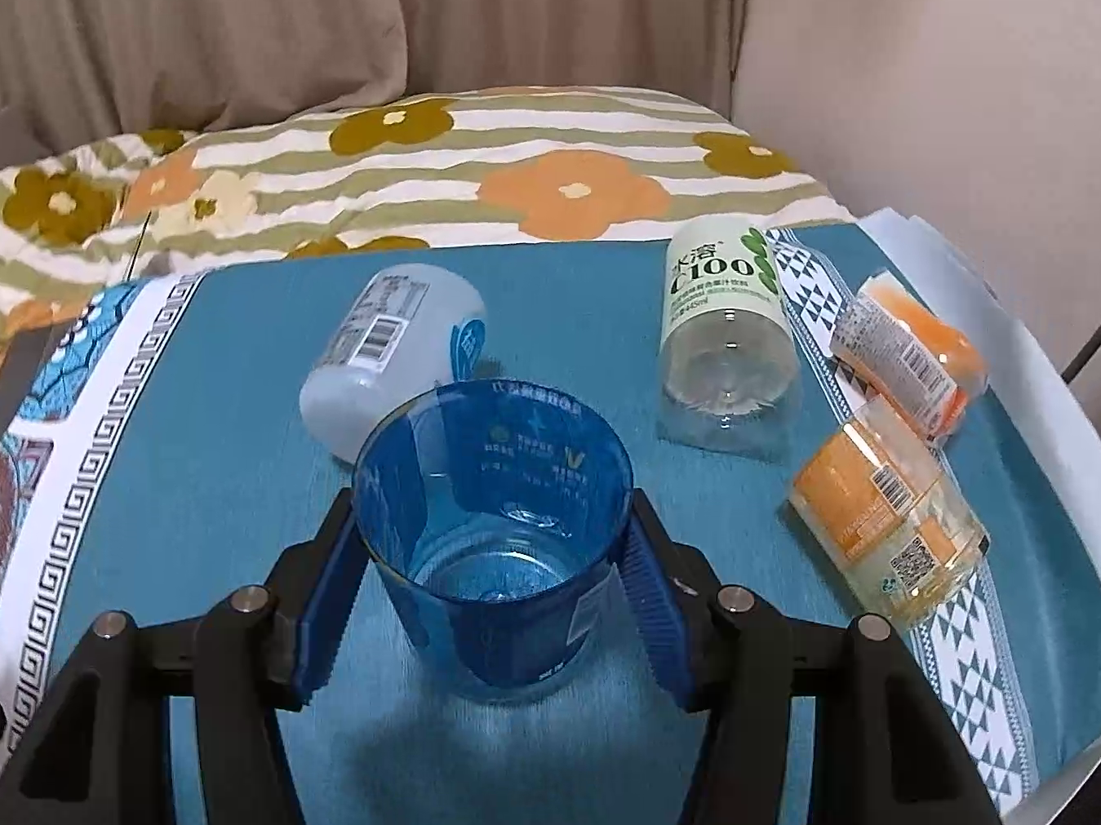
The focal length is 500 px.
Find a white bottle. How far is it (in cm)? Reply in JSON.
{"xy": [389, 361], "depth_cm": 17.7}
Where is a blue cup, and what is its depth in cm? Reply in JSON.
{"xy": [495, 545], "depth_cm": 14.6}
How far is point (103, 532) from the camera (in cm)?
19.2
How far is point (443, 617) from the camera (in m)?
0.091
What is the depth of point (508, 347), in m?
0.259
